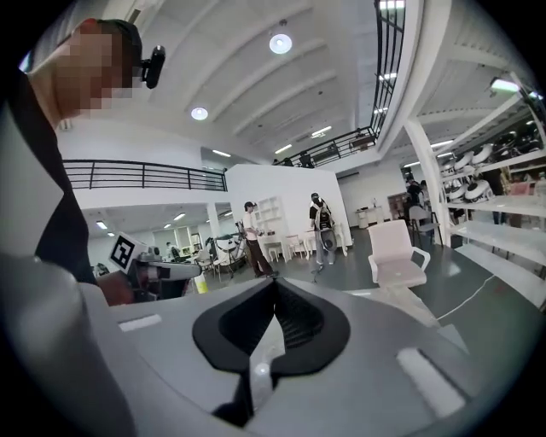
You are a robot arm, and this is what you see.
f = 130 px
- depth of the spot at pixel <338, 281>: 179.1 cm.
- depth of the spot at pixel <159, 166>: 310.6 cm.
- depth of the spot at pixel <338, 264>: 236.0 cm.
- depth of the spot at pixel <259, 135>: 631.5 cm.
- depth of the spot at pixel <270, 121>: 547.6 cm.
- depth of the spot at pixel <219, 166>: 691.7 cm.
